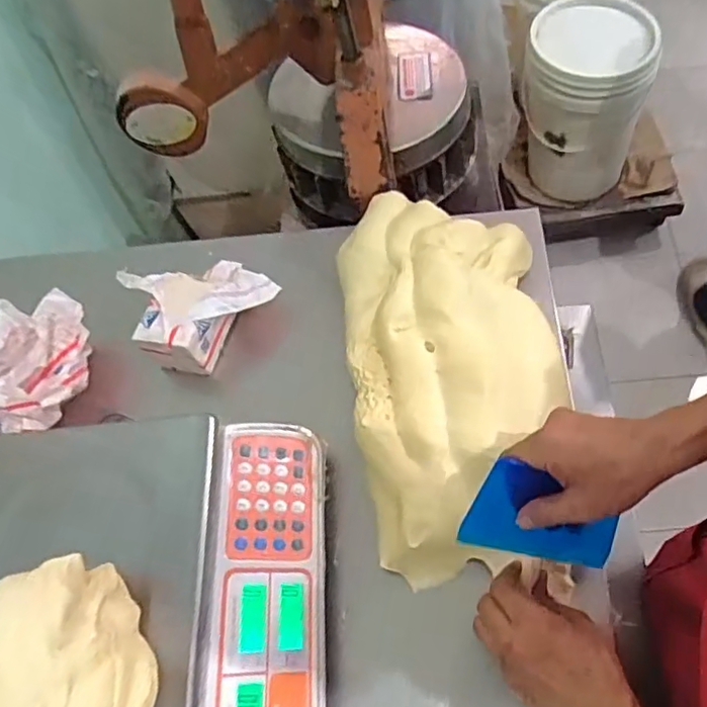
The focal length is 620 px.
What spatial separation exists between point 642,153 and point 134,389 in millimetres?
1538

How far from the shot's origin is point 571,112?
141.9 centimetres

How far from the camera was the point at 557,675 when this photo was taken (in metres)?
0.424

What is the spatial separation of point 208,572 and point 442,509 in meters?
0.213

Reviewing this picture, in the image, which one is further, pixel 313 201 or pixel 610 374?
pixel 610 374

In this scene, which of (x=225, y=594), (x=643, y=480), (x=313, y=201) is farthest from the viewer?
(x=313, y=201)

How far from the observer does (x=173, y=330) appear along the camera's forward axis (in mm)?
719

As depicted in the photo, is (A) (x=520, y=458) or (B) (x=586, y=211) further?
(B) (x=586, y=211)

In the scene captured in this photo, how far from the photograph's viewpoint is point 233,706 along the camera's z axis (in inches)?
19.63

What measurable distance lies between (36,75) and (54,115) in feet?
0.237

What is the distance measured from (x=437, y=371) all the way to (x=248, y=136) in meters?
1.111

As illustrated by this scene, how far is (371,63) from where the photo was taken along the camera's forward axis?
2.685 feet

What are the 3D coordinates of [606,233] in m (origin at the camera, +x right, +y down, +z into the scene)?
(0.714, -0.336, 1.662)

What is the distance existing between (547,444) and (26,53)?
51.63 inches

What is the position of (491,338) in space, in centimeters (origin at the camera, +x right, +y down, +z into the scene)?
(14.7, -1.5, 63.3)

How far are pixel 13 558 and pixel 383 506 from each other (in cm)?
32.3

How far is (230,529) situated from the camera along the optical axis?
0.570 meters

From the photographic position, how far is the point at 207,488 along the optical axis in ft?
1.887

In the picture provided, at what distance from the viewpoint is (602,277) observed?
166.5 cm

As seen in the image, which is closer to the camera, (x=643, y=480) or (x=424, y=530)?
(x=643, y=480)

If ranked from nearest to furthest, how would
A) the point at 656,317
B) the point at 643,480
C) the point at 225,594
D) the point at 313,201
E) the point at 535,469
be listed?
the point at 643,480
the point at 535,469
the point at 225,594
the point at 313,201
the point at 656,317

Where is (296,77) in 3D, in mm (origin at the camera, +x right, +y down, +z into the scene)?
(-67, -372, 894)

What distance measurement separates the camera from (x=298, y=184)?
3.233 ft
